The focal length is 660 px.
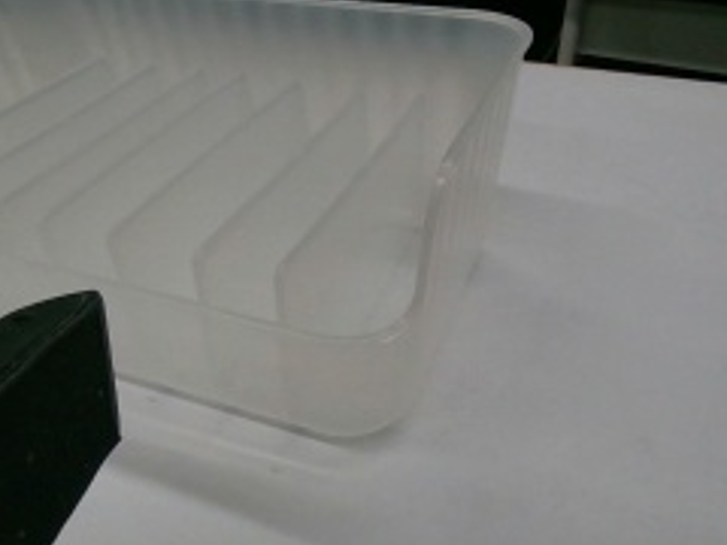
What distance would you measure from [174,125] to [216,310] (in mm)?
102

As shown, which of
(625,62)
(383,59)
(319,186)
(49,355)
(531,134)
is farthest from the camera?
(625,62)

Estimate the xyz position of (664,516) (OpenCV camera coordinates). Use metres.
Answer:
(0.085, 0.069, 0.182)

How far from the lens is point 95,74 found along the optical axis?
303 mm

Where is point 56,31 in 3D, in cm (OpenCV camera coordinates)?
(-14.2, -11.1, 30.8)

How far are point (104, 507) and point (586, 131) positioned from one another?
306 millimetres

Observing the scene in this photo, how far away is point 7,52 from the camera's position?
0.299m

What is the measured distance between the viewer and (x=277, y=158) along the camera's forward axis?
268mm

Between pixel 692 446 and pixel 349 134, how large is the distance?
0.163 m

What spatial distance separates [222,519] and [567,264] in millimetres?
170

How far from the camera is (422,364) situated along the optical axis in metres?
0.199

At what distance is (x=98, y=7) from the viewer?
301 mm

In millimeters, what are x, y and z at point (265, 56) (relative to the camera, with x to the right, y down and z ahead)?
(-41, -91, 279)

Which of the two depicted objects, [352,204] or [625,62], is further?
[625,62]

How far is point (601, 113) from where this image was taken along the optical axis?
387 mm

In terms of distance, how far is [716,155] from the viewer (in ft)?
1.124

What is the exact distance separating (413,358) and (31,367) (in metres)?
0.127

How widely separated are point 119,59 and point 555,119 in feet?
0.776

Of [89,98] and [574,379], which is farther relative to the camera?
[89,98]

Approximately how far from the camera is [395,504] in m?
0.189

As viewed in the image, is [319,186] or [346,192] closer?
[346,192]

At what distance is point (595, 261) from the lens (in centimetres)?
27.4

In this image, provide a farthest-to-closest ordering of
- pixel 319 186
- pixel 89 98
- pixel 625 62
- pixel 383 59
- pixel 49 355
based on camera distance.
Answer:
pixel 625 62 > pixel 89 98 > pixel 383 59 > pixel 319 186 > pixel 49 355
